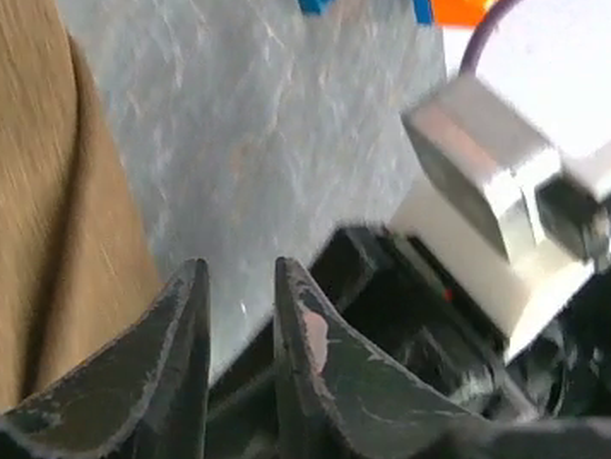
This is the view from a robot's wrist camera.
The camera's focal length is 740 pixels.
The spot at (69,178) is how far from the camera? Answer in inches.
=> 7.9 inches
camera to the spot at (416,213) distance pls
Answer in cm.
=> 24.0 centimeters
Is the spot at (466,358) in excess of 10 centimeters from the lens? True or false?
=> true
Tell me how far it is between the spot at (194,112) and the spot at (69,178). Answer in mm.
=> 74 millimeters
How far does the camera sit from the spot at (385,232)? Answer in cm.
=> 24.4 centimeters
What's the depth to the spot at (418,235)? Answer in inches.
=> 9.4 inches
